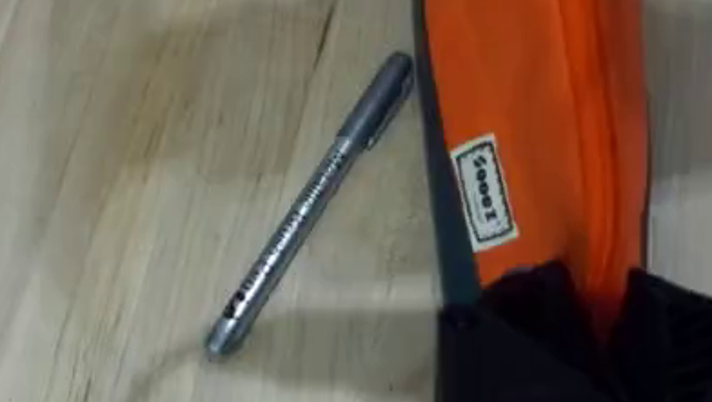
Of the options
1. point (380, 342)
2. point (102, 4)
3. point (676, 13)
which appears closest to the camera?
point (380, 342)

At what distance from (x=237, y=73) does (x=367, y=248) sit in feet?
0.316

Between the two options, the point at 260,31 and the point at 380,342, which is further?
the point at 260,31

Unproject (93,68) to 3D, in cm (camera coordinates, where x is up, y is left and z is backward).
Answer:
(5.7, 11.2, -30.3)

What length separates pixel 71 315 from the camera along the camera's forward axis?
27.2cm

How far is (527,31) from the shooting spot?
0.195 metres

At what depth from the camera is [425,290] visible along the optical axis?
26.0cm

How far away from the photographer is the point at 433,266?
263 millimetres

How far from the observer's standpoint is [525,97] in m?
0.199

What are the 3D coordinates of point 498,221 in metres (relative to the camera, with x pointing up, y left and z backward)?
(-0.007, -0.047, -0.216)

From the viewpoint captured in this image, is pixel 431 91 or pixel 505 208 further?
pixel 431 91

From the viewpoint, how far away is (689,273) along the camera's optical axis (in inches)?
9.87

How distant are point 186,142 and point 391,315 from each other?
11.3 centimetres

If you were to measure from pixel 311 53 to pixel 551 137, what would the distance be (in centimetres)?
13.7

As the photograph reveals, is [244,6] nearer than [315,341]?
No

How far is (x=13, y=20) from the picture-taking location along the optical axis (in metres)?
0.313

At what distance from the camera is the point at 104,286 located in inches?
10.81

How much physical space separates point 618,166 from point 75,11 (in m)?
0.248

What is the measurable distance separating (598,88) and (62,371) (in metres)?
0.223

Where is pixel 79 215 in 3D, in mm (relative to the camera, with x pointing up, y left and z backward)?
(-6, 112, -284)

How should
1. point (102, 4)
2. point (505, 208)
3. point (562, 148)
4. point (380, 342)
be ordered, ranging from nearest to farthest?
point (562, 148) → point (505, 208) → point (380, 342) → point (102, 4)

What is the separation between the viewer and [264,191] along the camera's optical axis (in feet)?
0.914

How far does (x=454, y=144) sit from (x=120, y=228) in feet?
0.468
